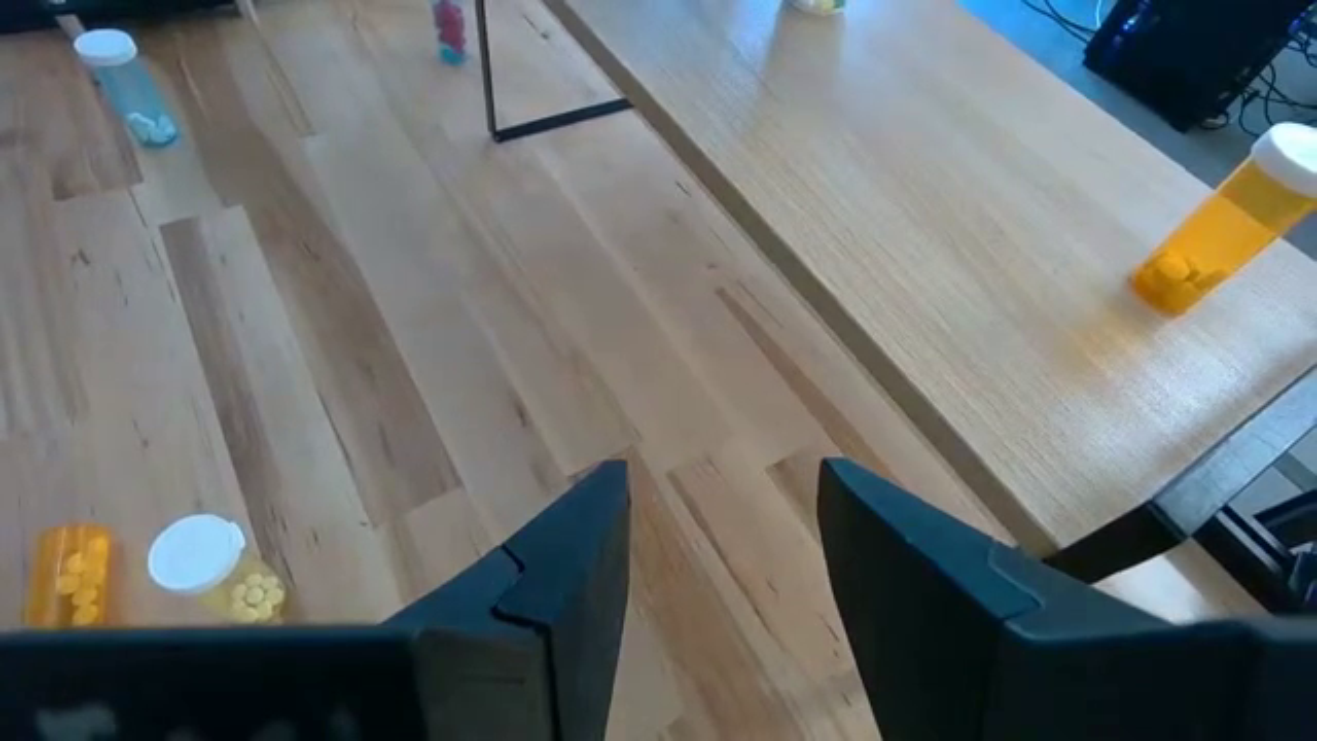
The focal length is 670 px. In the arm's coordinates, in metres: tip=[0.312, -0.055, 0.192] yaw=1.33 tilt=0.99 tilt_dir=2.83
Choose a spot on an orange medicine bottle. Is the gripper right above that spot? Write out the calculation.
Orange medicine bottle: pixel (1264, 198)
Going straight down, the gripper lands at: (645, 706)
Offset right in the image ~ 0.168 m
Offset up in the image ~ 0.109 m
Image right, in the arm's axes = (cos(yaw), sin(yaw)) = (cos(1.33), sin(1.33)) = (0.238, 0.971)
Image up, in the arm's axes = (-sin(yaw), cos(yaw)) = (-0.971, 0.238)
Move = offset right * image right + offset up * image up = 0.168 * (0.238, 0.971) + 0.109 * (-0.971, 0.238) = (-0.066, 0.189) m
New position = tip + move = (0.312, -0.055) + (-0.066, 0.189) = (0.246, 0.134) m
Length of the move = sqrt((-0.066)**2 + 0.189**2) = 0.200 m
Lined up (within 0.02 m)? 0.200 >= 0.02, so no
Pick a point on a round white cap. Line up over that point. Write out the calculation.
Round white cap: pixel (198, 546)
Going straight down, the gripper lands at: (645, 706)
Offset right in the image ~ -0.159 m
Offset up in the image ~ 0.035 m
Image right, in the arm's axes = (cos(yaw), sin(yaw)) = (cos(1.33), sin(1.33)) = (0.238, 0.971)
Image up, in the arm's axes = (-sin(yaw), cos(yaw)) = (-0.971, 0.238)
Move = offset right * image right + offset up * image up = -0.159 * (0.238, 0.971) + 0.035 * (-0.971, 0.238) = (-0.072, -0.146) m
New position = tip + move = (0.312, -0.055) + (-0.072, -0.146) = (0.240, -0.201) m
Length of the move = sqrt((-0.072)**2 + (-0.146)**2) = 0.163 m
Lined up before moving (within 0.02 m)? 0.163 >= 0.02, so no
